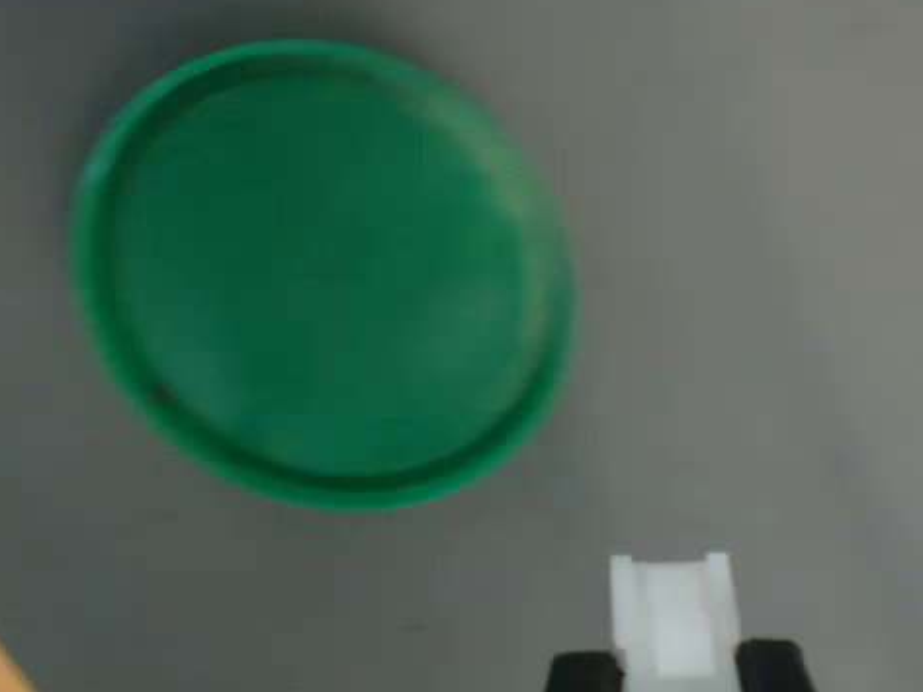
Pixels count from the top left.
the green lid, width
(Unit: metres) Roughly is fine.
0.09 m.
